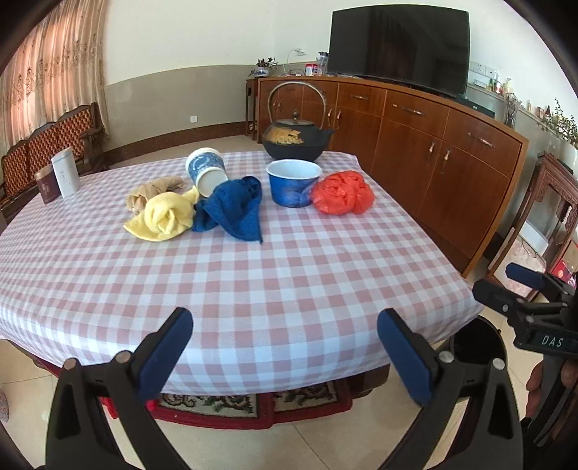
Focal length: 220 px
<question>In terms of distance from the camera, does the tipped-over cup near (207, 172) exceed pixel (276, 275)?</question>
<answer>yes</answer>
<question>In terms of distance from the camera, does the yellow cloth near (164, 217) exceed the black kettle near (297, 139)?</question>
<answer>no</answer>
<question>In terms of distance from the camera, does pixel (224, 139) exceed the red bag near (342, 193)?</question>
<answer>yes</answer>
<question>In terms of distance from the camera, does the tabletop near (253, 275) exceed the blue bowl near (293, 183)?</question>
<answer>no</answer>
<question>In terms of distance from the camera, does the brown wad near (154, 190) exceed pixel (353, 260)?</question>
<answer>yes</answer>
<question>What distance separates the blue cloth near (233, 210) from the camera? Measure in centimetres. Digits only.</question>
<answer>27.3</answer>
